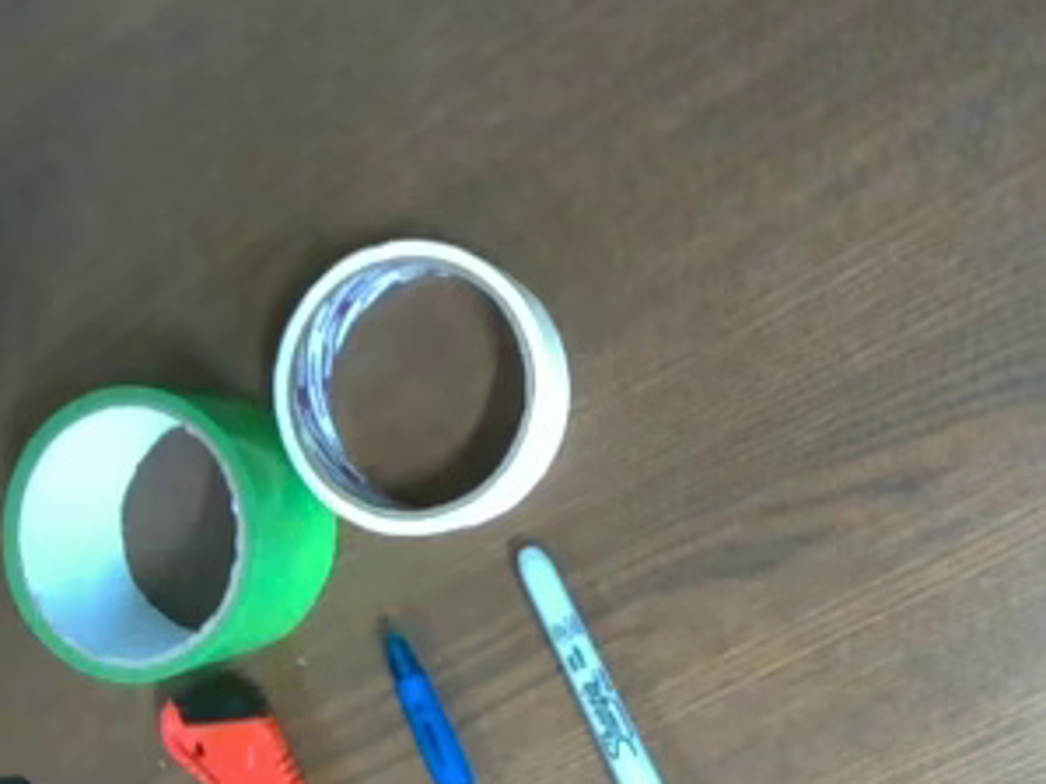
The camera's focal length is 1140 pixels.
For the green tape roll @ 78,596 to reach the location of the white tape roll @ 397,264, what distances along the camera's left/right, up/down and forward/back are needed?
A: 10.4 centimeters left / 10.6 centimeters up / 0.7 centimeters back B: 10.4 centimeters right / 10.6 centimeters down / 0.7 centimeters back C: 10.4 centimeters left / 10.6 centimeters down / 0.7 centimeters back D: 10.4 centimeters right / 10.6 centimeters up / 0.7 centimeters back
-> D
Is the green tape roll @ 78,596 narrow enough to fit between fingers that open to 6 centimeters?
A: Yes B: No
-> B
